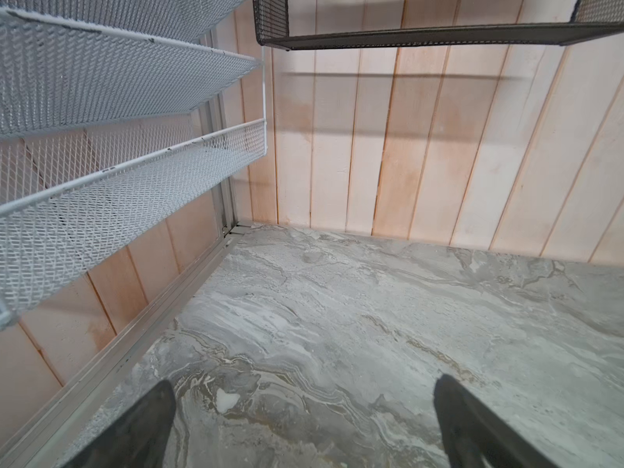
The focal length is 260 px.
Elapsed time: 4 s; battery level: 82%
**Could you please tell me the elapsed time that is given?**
The elapsed time given is 4 seconds.

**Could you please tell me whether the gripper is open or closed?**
It is open.

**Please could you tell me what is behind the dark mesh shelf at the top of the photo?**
A wood-panelled wall.

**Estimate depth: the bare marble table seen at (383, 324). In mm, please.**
The camera is 296 mm from the bare marble table seen at (383, 324).

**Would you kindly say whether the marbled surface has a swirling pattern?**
Yes, the marbled surface has a swirling pattern.

